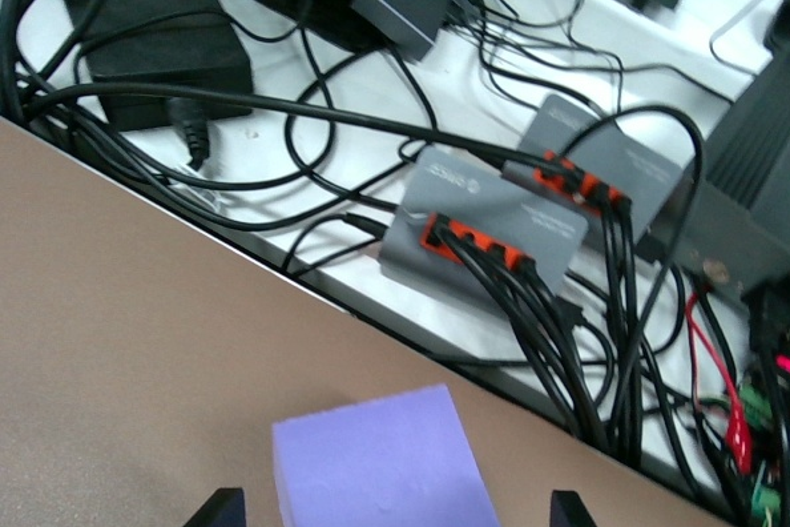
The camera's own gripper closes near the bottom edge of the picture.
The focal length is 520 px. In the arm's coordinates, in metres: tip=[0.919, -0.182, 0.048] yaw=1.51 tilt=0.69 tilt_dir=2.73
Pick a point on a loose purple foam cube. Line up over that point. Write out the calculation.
Loose purple foam cube: at (387, 519)
Spot straight below the gripper: (397, 518)
Offset right in the image ≈ -0.005 m
Offset up in the image ≈ -0.002 m
Image right, in the arm's axes = (cos(yaw), sin(yaw)) = (cos(1.51), sin(1.51)) = (0.061, 0.998)
Image up, in the arm's axes = (-sin(yaw), cos(yaw)) = (-0.998, 0.061)
Move = offset right × image right + offset up × image up = -0.005 × (0.061, 0.998) + (-0.002) × (-0.998, 0.061) = (0.002, -0.005) m
New position = tip + move = (0.919, -0.182) + (0.002, -0.005) = (0.921, -0.187) m
Length of the move = √(0.002² + (-0.005)²) = 0.005 m
Lined up already (within 0.02 m)? 0.005 < 0.02, so yes
